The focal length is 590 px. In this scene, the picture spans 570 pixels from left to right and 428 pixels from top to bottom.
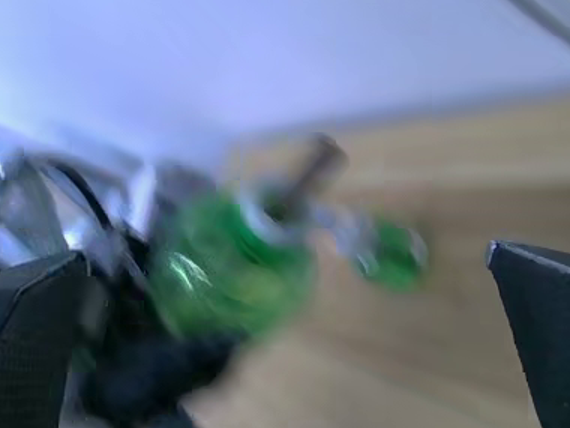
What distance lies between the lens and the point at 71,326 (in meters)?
0.094

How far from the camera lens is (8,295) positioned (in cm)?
7.4

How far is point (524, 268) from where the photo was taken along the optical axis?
9.6cm

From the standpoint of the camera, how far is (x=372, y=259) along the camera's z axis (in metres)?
0.413

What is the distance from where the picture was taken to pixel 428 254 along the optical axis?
39.2 cm

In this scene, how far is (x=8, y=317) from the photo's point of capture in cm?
7.0

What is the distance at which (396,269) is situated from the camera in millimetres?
401

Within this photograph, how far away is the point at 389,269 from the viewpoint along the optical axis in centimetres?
40.4

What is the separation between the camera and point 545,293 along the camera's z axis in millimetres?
89
